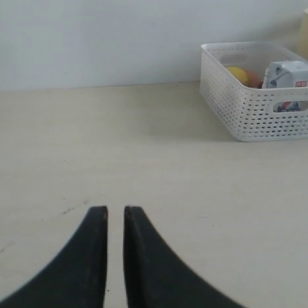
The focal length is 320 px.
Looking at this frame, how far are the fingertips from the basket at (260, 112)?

Looks like 40.9cm.

